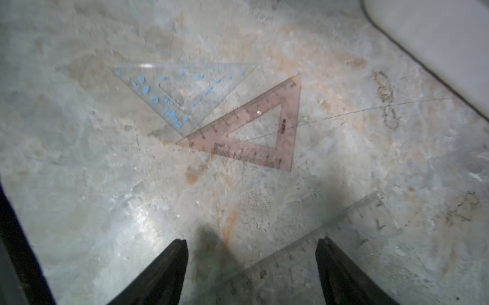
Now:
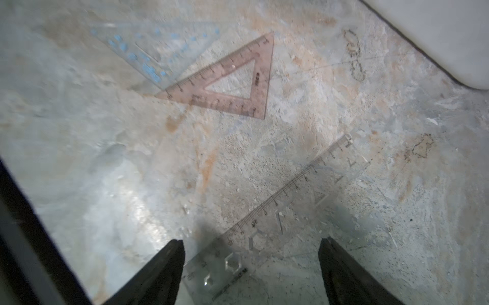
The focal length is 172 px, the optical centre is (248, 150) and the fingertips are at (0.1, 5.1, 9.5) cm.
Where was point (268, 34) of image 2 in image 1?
[295, 77]
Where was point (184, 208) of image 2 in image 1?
[201, 275]
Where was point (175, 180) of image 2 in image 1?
[193, 240]
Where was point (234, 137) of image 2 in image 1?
[257, 192]
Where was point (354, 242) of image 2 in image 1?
out of view
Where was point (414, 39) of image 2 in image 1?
[451, 83]
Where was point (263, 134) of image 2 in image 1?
[289, 189]
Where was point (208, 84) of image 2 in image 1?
[232, 130]
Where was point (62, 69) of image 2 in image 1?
[84, 112]
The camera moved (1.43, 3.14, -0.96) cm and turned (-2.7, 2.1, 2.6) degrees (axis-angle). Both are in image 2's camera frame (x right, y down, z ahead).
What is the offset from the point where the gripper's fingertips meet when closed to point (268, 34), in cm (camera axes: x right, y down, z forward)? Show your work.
In image 1: (295, 77)
Lens distortion: small, but non-square pixels can throw off triangulation
Depth by eye: about 15.7 cm
Right of the camera: about 1.8 cm
Down from the camera: about -9.9 cm
Offset = (right, down, depth) - fingertips = (1.8, -9.9, 15.7) - (0.1, 5.1, 9.5) = (1.7, -15.0, 6.2) cm
Would the fingertips close on that exact spot? no
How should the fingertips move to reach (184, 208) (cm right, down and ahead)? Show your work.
In image 1: (201, 275)
Lens distortion: small
Corrected for the turn = (201, 275) rotated by (2.7, -2.1, -2.6) degrees = (201, 266)
Disparity in y = 266 - 208 = 58 px
Pixels from centre = 266 - 150 = 116 px
Depth = (focal length * move down - pixels from centre * move ahead) / disparity = (172 * 3.14 - 116 * (-0.96)) / 58 = (540.08 - (-111.36)) / 58 = 651.44 / 58 = 11.2 cm
Right of the camera: about -4.2 cm
Down from the camera: about 3.5 cm
Offset = (right, down, depth) - fingertips = (-4.2, 3.5, 11.2) - (0.1, 5.1, 9.5) = (-4.3, -1.6, 1.7) cm
Would the fingertips close on that exact spot? no
